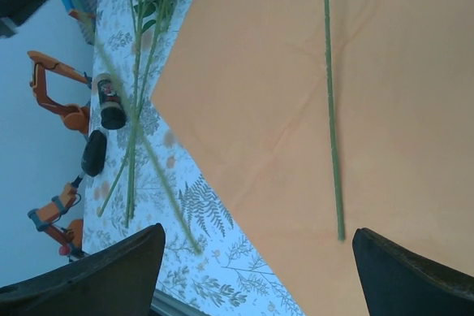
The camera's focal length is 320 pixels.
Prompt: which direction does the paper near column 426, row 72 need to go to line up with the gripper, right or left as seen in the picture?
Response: left

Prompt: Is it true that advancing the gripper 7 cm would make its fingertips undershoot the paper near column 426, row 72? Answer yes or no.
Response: yes

